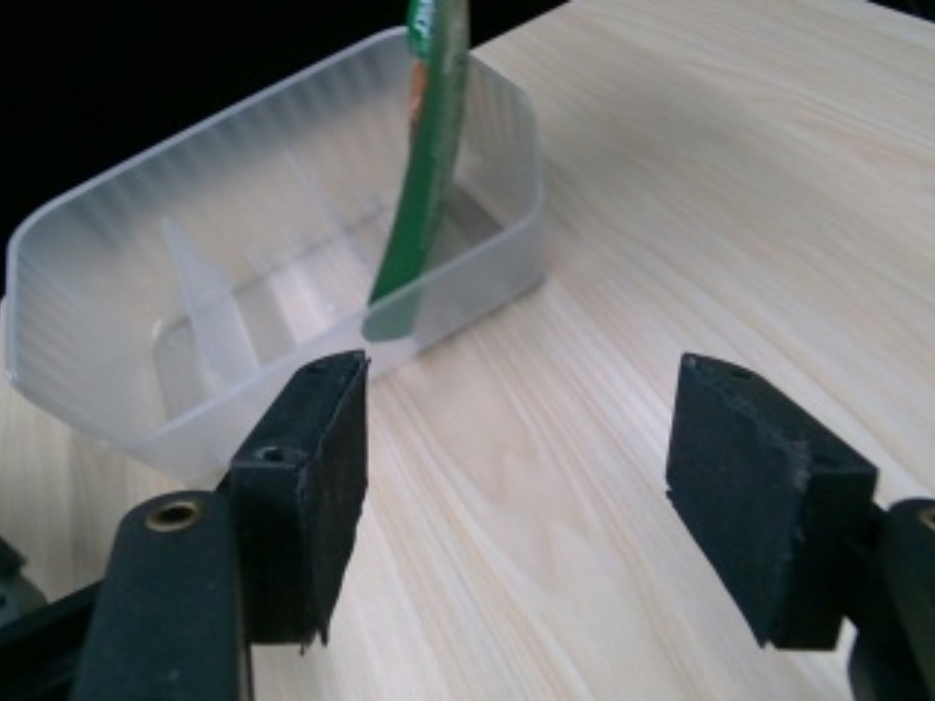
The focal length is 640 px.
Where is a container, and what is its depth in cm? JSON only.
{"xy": [194, 267], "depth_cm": 35.8}
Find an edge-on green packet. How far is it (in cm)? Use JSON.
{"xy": [439, 39], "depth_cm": 22.3}
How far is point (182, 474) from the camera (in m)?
0.29
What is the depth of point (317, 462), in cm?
7.3
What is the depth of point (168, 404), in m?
0.34
